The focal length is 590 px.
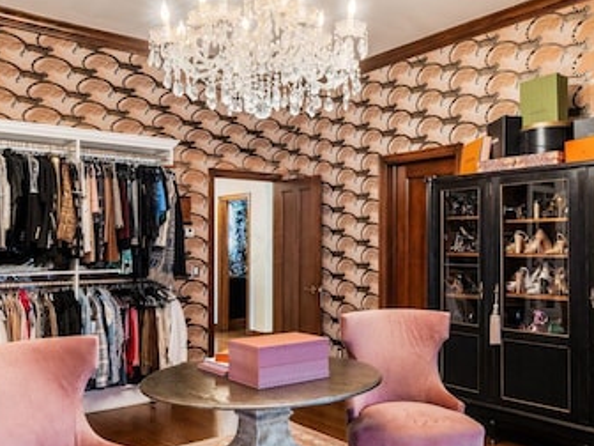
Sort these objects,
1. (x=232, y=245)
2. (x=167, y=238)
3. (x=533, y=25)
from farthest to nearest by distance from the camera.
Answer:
(x=232, y=245) > (x=167, y=238) > (x=533, y=25)

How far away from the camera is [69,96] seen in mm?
4973

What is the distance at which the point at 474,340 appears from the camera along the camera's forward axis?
12.6 ft

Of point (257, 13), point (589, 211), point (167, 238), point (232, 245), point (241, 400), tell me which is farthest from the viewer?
point (232, 245)

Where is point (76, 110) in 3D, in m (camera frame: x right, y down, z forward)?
(-1.76, -0.90, 5.01)

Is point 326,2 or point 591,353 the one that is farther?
point 326,2

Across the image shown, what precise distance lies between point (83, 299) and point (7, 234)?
70 cm

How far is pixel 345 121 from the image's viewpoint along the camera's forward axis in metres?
5.64

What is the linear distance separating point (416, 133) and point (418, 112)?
176mm

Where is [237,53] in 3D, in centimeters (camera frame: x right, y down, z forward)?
(-26, -77, 279)

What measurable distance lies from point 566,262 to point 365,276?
7.09 feet

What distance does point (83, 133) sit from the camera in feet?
15.1

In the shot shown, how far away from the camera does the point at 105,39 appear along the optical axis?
199 inches

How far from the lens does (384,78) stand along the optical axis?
527 cm

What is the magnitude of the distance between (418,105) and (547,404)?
2620mm

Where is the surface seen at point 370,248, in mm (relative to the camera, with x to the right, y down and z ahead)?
(668, 233, 5306)

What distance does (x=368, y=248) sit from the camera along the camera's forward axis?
17.5ft

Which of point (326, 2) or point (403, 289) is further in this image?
point (403, 289)

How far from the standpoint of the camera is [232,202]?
885 cm

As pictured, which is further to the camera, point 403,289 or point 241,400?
point 403,289

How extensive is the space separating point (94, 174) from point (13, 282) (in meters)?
1.00

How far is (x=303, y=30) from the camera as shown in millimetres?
2757

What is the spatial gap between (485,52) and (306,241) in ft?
8.28
